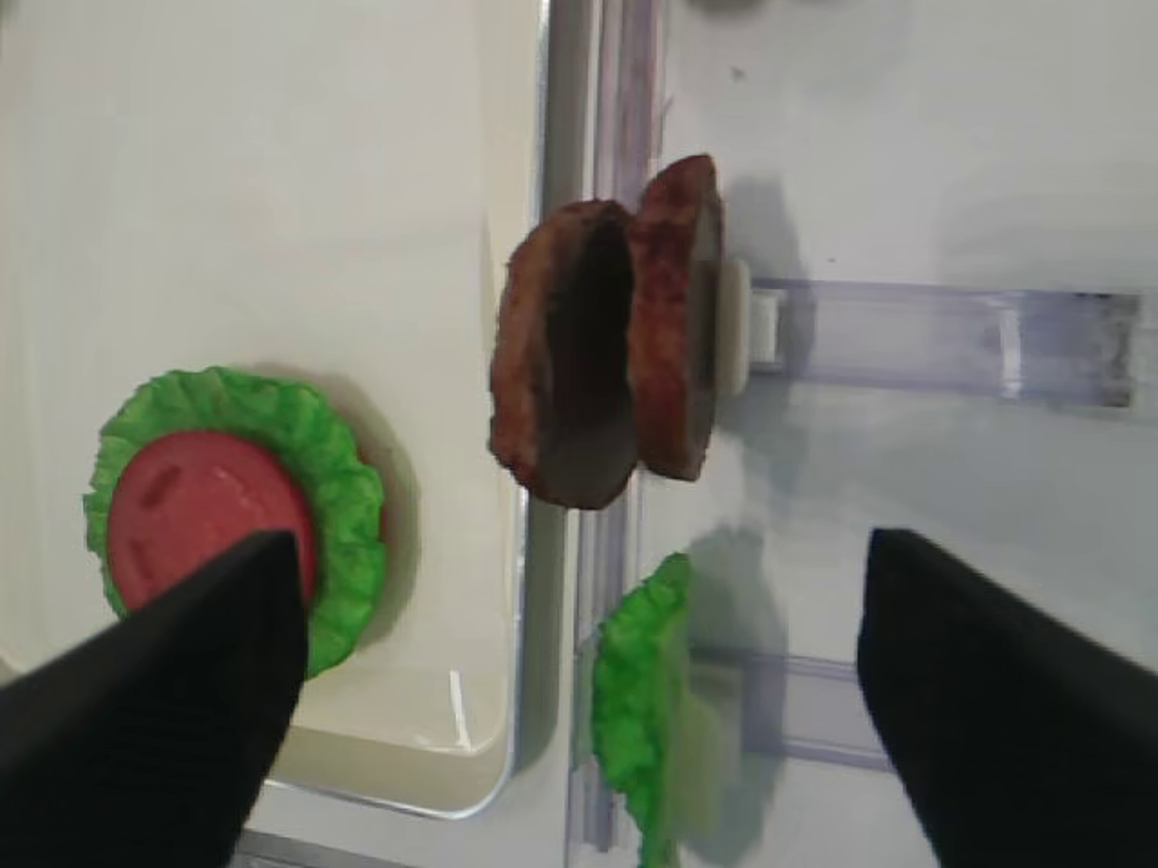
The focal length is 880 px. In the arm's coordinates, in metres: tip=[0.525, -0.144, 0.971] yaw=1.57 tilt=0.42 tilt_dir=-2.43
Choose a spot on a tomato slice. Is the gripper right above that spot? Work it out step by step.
Tomato slice: at (194, 492)
Where the gripper would land: (702, 471)
Error right in the picture ≈ -0.182 m
Error up in the picture ≈ -0.018 m
Picture right, in the arm's axes = (cos(yaw), sin(yaw)) = (cos(1.57), sin(1.57)) = (0.001, 1.000)
Picture up, in the arm's axes = (-sin(yaw), cos(yaw)) = (-1.000, 0.001)
Move = error right × picture right + error up × picture up = -0.182 × (0.001, 1.000) + (-0.018) × (-1.000, 0.001) = (0.018, -0.182) m
Goal = tip + move = (0.525, -0.144) + (0.018, -0.182) = (0.543, -0.326) m
Distance to move = √(0.018² + (-0.182)²) = 0.183 m
Lined up (within 0.02 m)? 0.183 ≥ 0.02, so no
